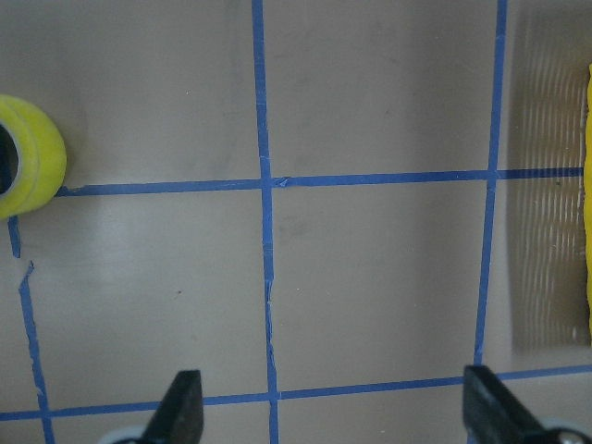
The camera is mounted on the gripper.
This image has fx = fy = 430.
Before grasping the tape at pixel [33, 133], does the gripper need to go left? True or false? true
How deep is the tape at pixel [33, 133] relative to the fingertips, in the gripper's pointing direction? 22.0 cm
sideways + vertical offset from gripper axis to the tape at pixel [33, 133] left by 23.9 cm, then up by 11.0 cm
